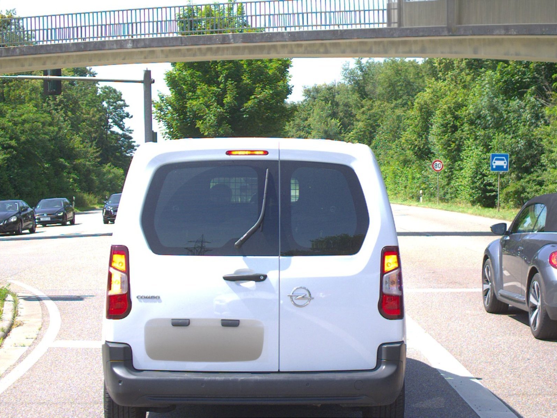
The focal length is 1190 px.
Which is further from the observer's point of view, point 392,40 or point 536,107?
point 536,107

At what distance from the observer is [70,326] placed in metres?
13.0

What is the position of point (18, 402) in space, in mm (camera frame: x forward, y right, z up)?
(8479, -1837, -1364)

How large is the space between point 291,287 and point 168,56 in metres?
33.2

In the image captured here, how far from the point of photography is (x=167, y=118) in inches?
1942

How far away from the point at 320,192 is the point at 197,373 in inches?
48.0

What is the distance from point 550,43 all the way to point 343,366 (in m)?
30.4

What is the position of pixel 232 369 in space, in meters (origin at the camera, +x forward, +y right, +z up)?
(6.64, -0.26, -0.88)

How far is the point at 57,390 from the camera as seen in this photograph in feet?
29.3

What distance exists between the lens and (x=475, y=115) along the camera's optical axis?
6232 centimetres

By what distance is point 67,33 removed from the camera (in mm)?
42515

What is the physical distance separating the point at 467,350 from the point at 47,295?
7671mm

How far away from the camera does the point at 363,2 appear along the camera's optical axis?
36.2 m

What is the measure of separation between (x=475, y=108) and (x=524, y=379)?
62249 mm

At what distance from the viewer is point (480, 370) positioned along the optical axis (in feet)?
33.1

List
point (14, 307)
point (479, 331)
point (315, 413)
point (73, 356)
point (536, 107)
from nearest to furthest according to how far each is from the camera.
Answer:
point (315, 413) → point (73, 356) → point (479, 331) → point (14, 307) → point (536, 107)

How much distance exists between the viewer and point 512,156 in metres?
55.6

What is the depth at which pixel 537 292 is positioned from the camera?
1229 centimetres

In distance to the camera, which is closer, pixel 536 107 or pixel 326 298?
pixel 326 298

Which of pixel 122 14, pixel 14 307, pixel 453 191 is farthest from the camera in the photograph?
pixel 453 191

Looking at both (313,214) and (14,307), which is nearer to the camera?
(313,214)

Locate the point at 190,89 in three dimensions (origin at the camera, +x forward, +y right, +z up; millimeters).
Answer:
(48835, -3592, 4863)

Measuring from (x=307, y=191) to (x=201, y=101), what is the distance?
41959 millimetres
